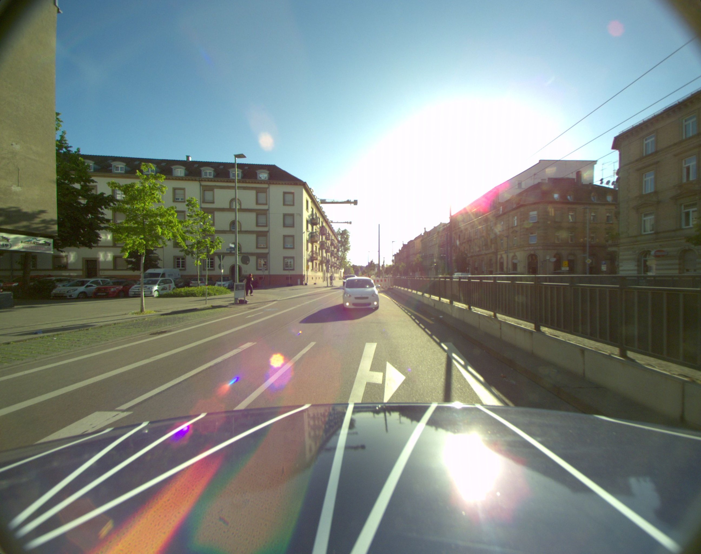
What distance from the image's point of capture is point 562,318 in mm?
3690

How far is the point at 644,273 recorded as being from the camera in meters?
24.4

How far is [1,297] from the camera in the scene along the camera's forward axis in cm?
1133

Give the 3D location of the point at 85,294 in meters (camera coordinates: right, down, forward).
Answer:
(-19.18, 1.09, 17.74)

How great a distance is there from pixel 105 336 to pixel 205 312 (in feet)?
15.0

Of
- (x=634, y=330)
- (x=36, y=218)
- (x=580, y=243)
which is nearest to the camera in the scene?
(x=634, y=330)

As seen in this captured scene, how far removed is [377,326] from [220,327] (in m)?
5.70

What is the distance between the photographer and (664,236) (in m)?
22.2

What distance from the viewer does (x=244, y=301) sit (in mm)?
14542

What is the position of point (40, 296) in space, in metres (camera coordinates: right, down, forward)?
(-21.75, 1.20, 17.17)

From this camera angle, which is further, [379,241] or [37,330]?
[379,241]

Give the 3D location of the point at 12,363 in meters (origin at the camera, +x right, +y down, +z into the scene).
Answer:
(-7.47, 1.84, 5.42)

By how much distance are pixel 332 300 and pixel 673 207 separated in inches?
1216

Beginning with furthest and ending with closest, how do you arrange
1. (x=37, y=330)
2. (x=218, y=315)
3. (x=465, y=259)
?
(x=465, y=259) → (x=218, y=315) → (x=37, y=330)

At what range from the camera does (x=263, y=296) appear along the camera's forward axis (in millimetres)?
19879

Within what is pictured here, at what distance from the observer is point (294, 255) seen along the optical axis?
36.3 m

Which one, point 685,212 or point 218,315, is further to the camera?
point 685,212

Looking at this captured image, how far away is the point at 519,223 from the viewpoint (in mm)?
42297

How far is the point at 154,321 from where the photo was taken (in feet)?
32.8

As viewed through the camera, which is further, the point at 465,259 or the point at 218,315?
the point at 465,259

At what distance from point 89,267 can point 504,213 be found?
2598 inches

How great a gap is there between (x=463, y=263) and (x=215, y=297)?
51287 mm

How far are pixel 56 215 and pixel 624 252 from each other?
45.9 metres
